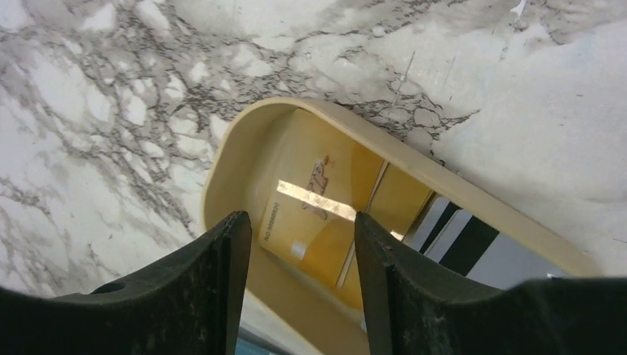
Which of the point at (212, 313) and the point at (340, 247) is the camera farther from? point at (340, 247)
What's the depth to the point at (327, 179) (centimetres)? A rough figure will do. Number only. 19
depth of the point at (22, 7)
Answer in centimetres. A rough figure will do. Number only. 30
what is distance of the point at (259, 163) to the camera
Answer in centimetres. A rough figure will do. Number only. 20
I need the actual distance from the point at (327, 179) to the point at (212, 313), not the on-screen one. Answer in centimetres. A rough figure will do. Number only. 10
Looking at this photo, what's the depth of the point at (494, 341) (centimetres)? A rough figure will do. Number only. 4
I want to know how far the point at (93, 268) is from the camera. Answer in centimetres. A rough figure will do. Number only. 32
